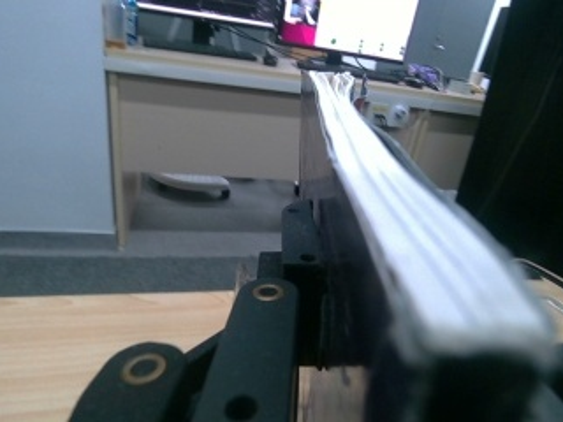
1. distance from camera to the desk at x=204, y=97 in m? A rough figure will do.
Roughly 1.3 m.
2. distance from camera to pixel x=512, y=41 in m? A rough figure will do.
Roughly 1.2 m.
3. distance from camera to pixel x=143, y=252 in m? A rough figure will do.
Roughly 1.5 m.
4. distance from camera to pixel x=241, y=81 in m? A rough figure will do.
Roughly 1.3 m.
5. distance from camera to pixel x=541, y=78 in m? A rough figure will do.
Roughly 1.2 m.
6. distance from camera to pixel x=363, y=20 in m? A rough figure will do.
Roughly 1.5 m.
